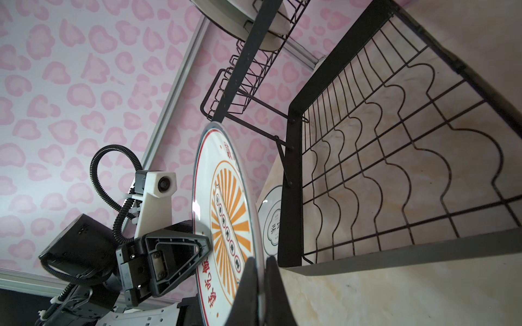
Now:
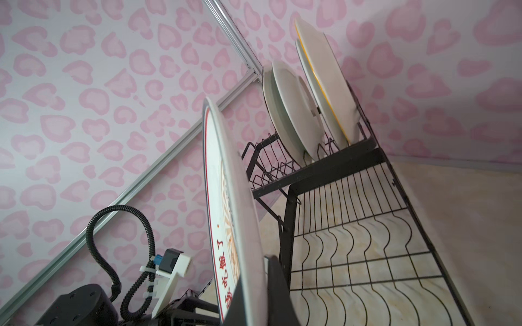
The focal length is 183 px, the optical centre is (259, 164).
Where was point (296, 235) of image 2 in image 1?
[304, 152]
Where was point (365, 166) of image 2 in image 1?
[370, 34]
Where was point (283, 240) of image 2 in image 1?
[288, 160]
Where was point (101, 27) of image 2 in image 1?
[51, 19]
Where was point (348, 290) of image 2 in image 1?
[360, 177]
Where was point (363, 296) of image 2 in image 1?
[377, 176]
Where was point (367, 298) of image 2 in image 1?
[383, 176]
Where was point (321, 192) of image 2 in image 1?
[325, 98]
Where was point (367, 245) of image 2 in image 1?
[377, 120]
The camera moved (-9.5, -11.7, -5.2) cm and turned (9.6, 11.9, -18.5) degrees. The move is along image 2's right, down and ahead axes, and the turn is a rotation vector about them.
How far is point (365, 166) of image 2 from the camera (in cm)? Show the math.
Same point in image 1: (370, 34)
Lens distortion: small, but non-square pixels can throw off triangulation
Estimated depth ≈ 50.6 cm
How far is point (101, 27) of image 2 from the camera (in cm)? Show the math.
Same point in image 1: (51, 19)
Lens distortion: small, but non-square pixels can throw off triangulation
Estimated depth ≈ 51.9 cm
